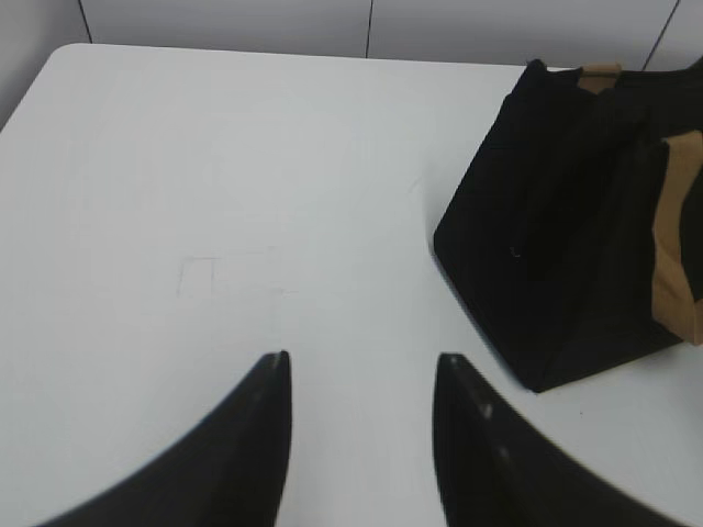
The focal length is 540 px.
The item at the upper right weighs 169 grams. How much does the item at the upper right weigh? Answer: It weighs 169 grams.
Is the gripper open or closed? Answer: The gripper is open.
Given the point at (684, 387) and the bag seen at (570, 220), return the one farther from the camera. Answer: the point at (684, 387)
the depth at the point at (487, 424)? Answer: 8.7 centimeters
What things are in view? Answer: There is a white surface, a black bag-like item with tan parts, and two dark gripper fingers.
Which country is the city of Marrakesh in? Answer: Marrakesh is in Morocco.
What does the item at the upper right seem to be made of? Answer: Fabric, probably
